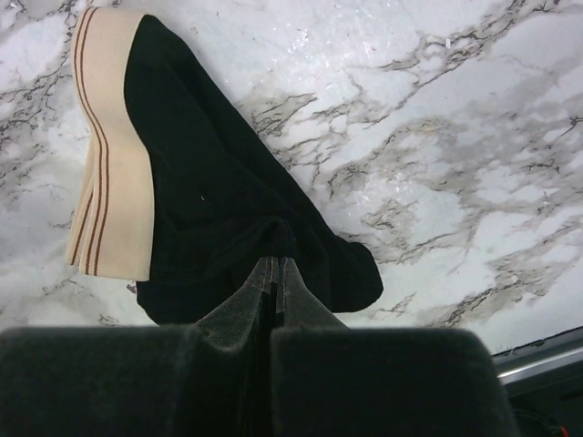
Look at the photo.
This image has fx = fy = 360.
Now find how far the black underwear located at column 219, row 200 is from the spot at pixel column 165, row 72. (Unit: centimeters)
roughly 7.0 centimeters
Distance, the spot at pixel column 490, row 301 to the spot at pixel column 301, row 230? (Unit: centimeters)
roughly 14.3 centimeters
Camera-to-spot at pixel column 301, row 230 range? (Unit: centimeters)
roughly 20.1 centimeters
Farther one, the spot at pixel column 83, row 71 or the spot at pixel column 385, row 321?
the spot at pixel column 385, row 321
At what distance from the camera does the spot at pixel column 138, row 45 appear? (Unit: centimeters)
roughly 17.4 centimeters
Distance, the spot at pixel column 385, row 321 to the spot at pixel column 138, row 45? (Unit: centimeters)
roughly 22.0 centimeters
